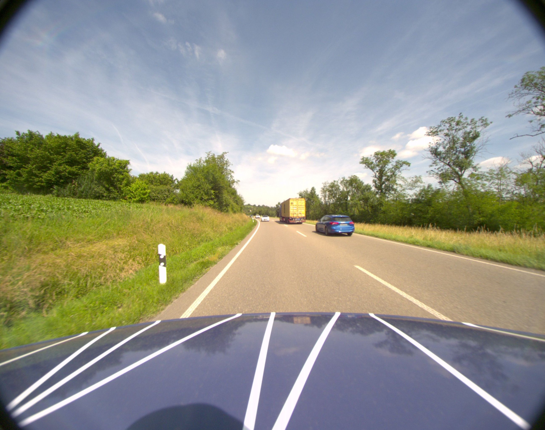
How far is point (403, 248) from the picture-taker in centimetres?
881

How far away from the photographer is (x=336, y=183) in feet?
223

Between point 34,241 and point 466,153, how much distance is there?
51.3 m

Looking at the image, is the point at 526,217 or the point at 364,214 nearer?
the point at 526,217

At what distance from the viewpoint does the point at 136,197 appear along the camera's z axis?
835 inches

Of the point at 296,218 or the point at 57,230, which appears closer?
the point at 57,230

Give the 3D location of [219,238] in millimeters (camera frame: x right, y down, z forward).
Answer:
(-3867, 1520, 13627)

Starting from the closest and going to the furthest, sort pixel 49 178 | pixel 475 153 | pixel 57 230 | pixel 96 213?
pixel 57 230 → pixel 96 213 → pixel 49 178 → pixel 475 153

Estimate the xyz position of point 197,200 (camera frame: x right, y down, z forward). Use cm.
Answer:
(-919, -201, 2327)

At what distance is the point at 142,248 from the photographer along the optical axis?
6.70 metres

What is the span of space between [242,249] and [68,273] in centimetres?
606

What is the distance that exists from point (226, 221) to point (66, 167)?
56.3 ft

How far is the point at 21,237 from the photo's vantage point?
5.07m

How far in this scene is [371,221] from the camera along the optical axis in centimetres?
5095

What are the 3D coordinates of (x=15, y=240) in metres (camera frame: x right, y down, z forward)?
(-6.81, 0.63, 5.06)

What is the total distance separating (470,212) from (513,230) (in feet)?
30.6

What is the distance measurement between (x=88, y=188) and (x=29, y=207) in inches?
518

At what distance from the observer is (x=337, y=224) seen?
449 inches

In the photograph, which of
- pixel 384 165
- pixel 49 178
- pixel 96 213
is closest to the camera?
pixel 96 213

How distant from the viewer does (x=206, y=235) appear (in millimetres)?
12786

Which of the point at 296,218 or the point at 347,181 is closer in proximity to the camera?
the point at 296,218

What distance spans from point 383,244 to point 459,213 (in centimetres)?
3509

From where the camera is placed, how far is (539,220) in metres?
27.6
